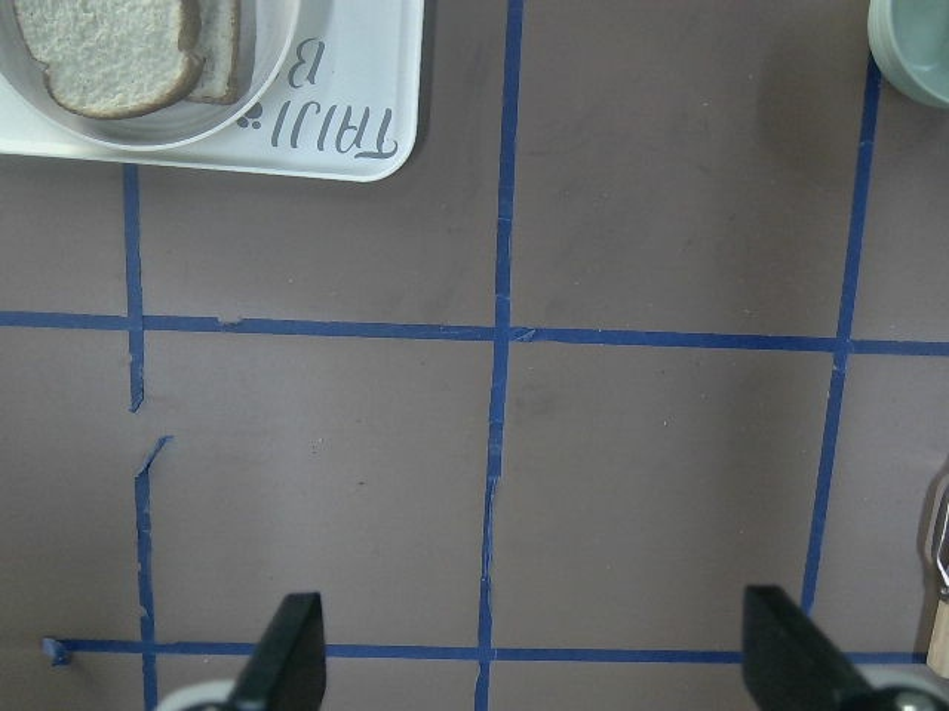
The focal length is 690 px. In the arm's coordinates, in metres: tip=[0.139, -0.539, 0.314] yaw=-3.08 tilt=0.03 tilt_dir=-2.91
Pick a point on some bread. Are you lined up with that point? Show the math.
Bread: at (106, 52)
Spot straight below the gripper: (481, 391)
Error right in the image ≈ -0.215 m
Error up in the image ≈ 0.213 m
Image right, in the arm's axes = (cos(yaw), sin(yaw)) = (cos(-3.08), sin(-3.08)) = (-0.998, -0.062)
Image up, in the arm's axes = (-sin(yaw), cos(yaw)) = (0.062, -0.998)
Move = error right × image right + error up × image up = -0.215 × (-0.998, -0.062) + 0.213 × (0.062, -0.998) = (0.228, -0.199) m
New position = tip + move = (0.139, -0.539) + (0.228, -0.199) = (0.367, -0.738) m
Distance to move = √(0.228² + (-0.199)²) = 0.303 m
Lined up (within 0.02 m)? 0.303 ≥ 0.02, so no
